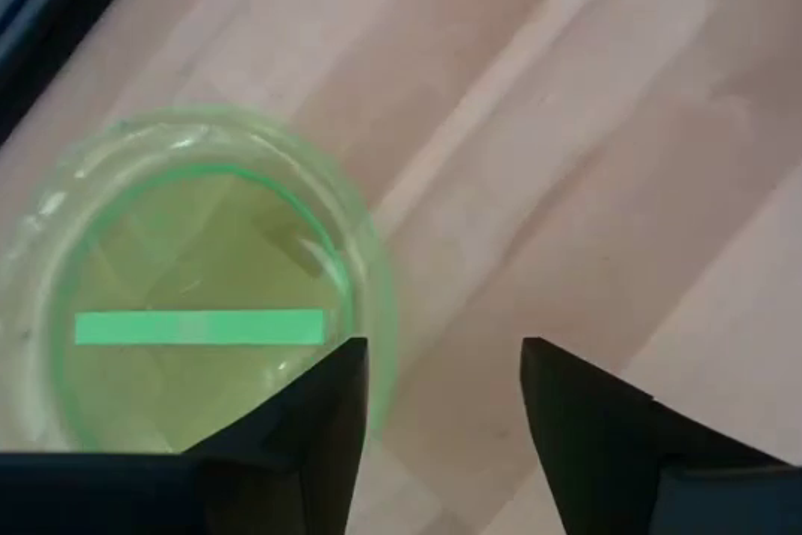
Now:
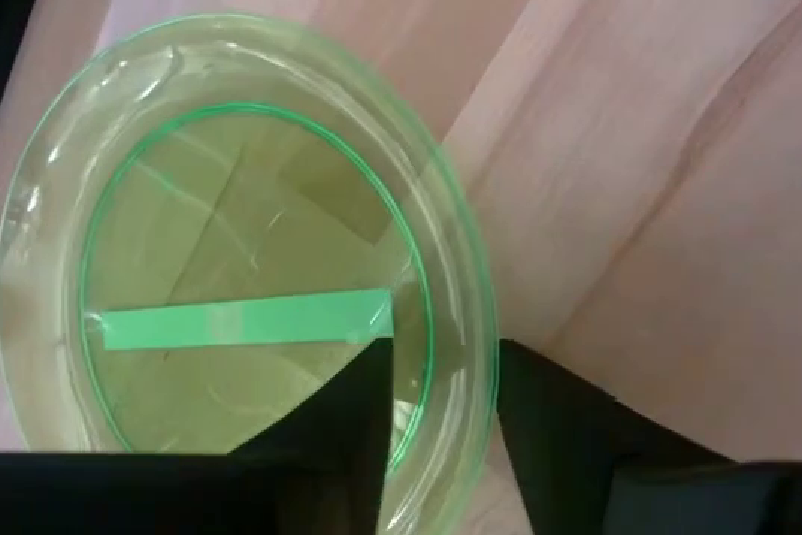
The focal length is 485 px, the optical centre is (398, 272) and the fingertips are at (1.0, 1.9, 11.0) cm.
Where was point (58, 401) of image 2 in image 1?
[21, 384]
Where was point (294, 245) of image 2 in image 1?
[255, 277]
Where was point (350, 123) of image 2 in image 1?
[312, 194]
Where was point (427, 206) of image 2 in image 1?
[357, 254]
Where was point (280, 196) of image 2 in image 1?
[249, 236]
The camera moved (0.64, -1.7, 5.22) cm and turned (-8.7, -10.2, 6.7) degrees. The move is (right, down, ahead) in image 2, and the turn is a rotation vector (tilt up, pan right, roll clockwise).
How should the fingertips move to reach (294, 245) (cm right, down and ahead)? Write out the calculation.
Same point in image 1: (255, 277)
Lens distortion: small
With the camera's turn undone = (255, 277) rotated by (8.7, 10.2, -6.7) degrees = (342, 215)
Disparity in x = 342 - 294 = 48 px
Pixels from centre = 342 - 398 = -56 px
Depth = (focal length × move right - pixels from centre × move ahead) / disparity = (485 × 0.64 - (-56) × 5.22) / 48 = (310.4 - (-292.32)) / 48 = 602.72 / 48 = 12.6 cm
Right of the camera = (x - centre x) × depth / focal length = (294 - 398) × 12.6 / 485 = -2.7 cm
Down from the camera = (y - centre y) × depth / focal length = (245 - 272) × 12.6 / 485 = -0.7 cm
Offset = (right, down, depth) - fingertips = (-2.7, -0.7, 12.6) - (1.0, 1.9, 11.0) = (-3.7, -2.6, 1.6) cm
Between the fingers? no
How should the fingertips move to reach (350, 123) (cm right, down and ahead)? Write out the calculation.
Same point in image 1: (312, 194)
Lens distortion: small
With the camera's turn undone = (312, 194) rotated by (8.7, 10.2, -6.7) degrees = (385, 124)
Disparity in x = 385 - 350 = 35 px
Pixels from centre = 385 - 398 = -13 px
Depth = (focal length × move right - pixels from centre × move ahead) / disparity = (485 × 0.64 - (-13) × 5.22) / 35 = (310.4 - (-67.86)) / 35 = 378.26 / 35 = 10.8 cm
Right of the camera = (x - centre x) × depth / focal length = (350 - 398) × 10.8 / 485 = -1.1 cm
Down from the camera = (y - centre y) × depth / focal length = (123 - 272) × 10.8 / 485 = -3.3 cm
Offset = (right, down, depth) - fingertips = (-1.1, -3.3, 10.8) - (1.0, 1.9, 11.0) = (-2.1, -5.2, -0.2) cm
Between the fingers? no
